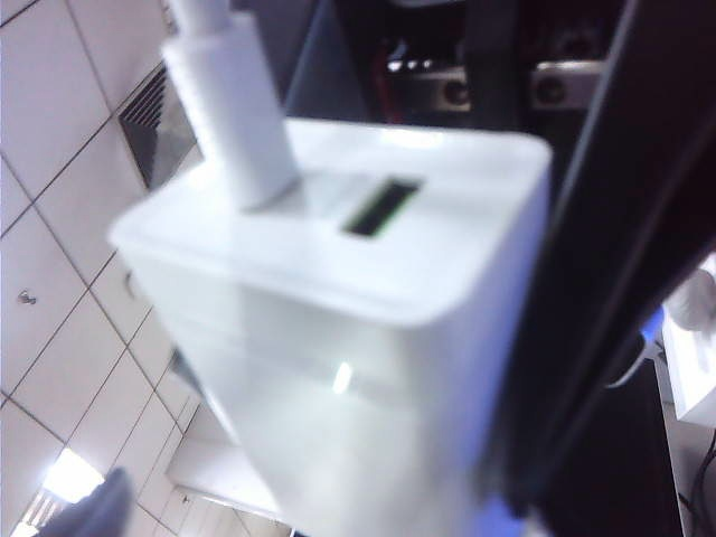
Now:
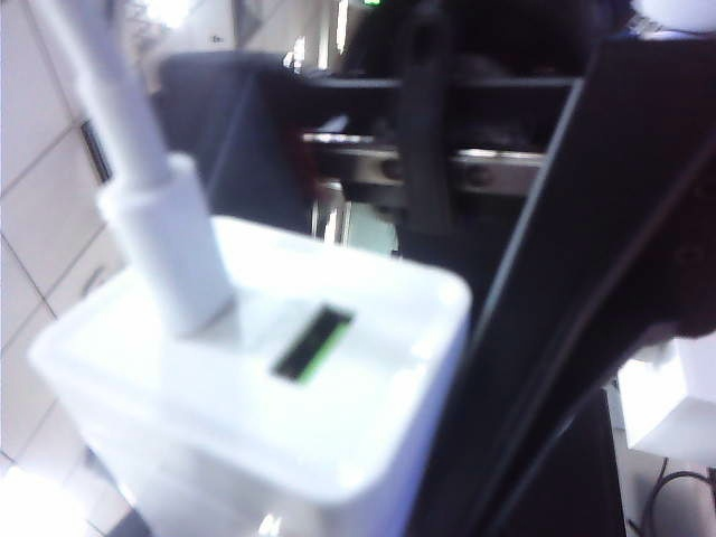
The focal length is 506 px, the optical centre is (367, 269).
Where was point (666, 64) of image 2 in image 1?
out of view
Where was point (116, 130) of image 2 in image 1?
out of view
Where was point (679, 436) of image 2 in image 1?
out of view
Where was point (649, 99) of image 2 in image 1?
out of view
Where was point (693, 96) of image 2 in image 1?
out of view
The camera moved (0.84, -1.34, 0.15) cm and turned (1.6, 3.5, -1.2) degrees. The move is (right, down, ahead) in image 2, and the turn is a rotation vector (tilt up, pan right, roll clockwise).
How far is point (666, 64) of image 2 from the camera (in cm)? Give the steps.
Match in image 1: out of view, so can't triangulate
Depth ~ 5.8 cm
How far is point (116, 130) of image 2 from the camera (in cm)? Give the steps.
Match in image 1: out of view, so can't triangulate
Depth ~ 4.9 cm
